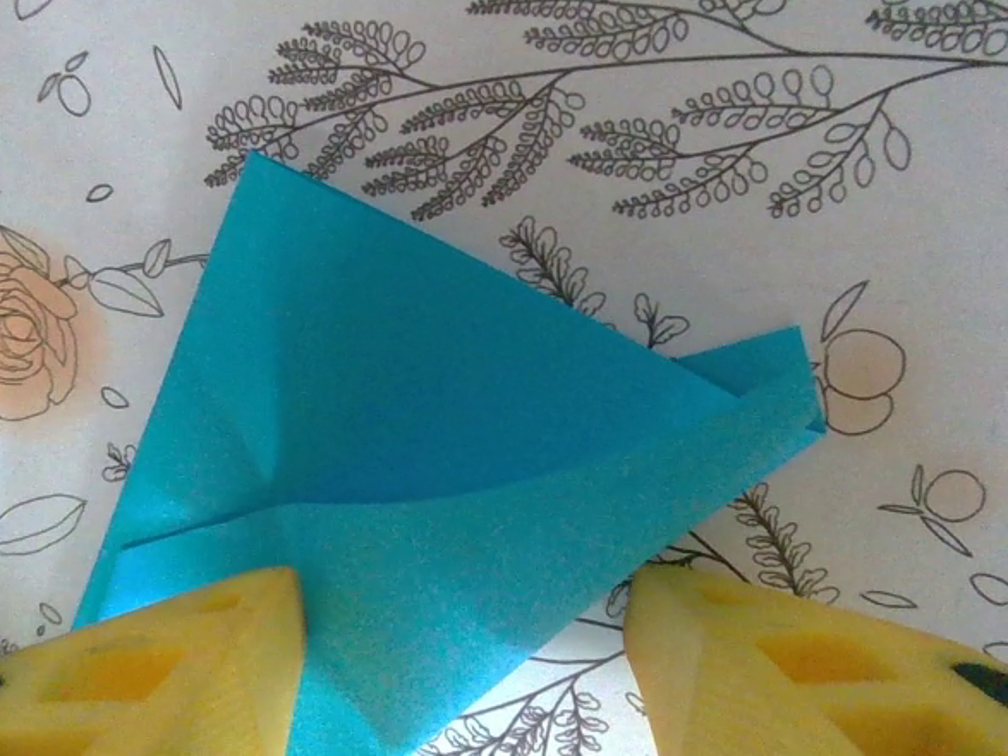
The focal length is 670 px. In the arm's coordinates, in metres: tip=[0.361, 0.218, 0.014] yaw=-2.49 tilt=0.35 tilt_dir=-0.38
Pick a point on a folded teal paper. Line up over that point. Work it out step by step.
Folded teal paper: pixel (425, 500)
Going straight down, the gripper lands at: (472, 598)
Error right in the image: about -0.006 m
Error up in the image: about 0.015 m
Image right, in the arm's axes = (cos(yaw), sin(yaw)) = (cos(-2.49), sin(-2.49)) = (-0.795, -0.606)
Image up, in the arm's axes = (-sin(yaw), cos(yaw)) = (0.606, -0.795)
Move = error right * image right + error up * image up = -0.006 * (-0.795, -0.606) + 0.015 * (0.606, -0.795) = (0.014, -0.008) m
Target = tip + move = (0.361, 0.218) + (0.014, -0.008) = (0.375, 0.210) m
Distance to move = sqrt(0.014^2 + (-0.008)^2) = 0.016 m
Lined up before moving (within 0.02 m)? 0.016 < 0.02, so yes
